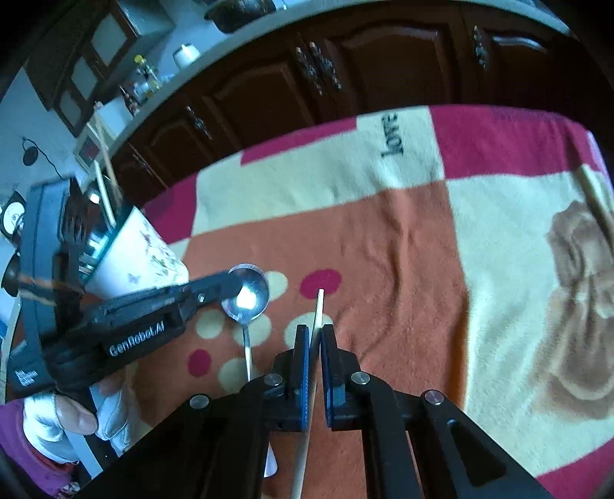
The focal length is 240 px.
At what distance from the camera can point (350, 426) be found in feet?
0.216

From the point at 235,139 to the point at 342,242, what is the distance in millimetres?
660

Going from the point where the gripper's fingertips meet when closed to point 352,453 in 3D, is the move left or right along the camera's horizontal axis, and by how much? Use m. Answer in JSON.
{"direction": "right", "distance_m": 0.025}

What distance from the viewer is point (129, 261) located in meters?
0.188

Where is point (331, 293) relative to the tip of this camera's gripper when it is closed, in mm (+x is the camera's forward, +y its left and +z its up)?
(54, -16, 20)

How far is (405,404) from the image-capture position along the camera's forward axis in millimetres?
68

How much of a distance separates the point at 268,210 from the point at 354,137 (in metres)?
0.129

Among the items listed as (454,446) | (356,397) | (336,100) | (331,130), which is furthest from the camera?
(336,100)

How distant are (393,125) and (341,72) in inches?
15.72

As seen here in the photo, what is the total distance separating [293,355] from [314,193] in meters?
0.193

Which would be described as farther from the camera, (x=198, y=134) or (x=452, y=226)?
(x=198, y=134)

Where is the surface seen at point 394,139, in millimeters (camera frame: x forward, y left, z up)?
(205, -87, 137)

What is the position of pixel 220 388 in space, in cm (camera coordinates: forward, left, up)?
(17.1, 7.4, -9.6)

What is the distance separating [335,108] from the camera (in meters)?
0.519

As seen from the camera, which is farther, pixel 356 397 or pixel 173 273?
pixel 173 273

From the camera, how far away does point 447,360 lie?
0.395 feet

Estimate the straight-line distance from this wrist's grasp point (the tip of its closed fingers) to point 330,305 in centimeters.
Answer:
5.1

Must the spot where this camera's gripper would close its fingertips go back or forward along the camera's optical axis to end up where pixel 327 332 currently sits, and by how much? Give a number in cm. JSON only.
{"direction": "back", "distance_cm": 1.9}

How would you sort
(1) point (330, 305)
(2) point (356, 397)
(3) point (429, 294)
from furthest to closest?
1. (1) point (330, 305)
2. (3) point (429, 294)
3. (2) point (356, 397)

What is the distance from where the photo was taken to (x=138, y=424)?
0.577 feet

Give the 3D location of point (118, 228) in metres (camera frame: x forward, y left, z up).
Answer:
(0.172, 0.186, 0.043)

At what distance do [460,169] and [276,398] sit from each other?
232mm

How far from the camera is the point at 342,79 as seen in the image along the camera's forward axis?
0.439m

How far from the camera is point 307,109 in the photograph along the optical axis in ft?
1.756

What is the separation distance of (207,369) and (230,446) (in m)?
0.162

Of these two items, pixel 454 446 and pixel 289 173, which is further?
pixel 289 173

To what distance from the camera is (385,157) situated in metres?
0.210
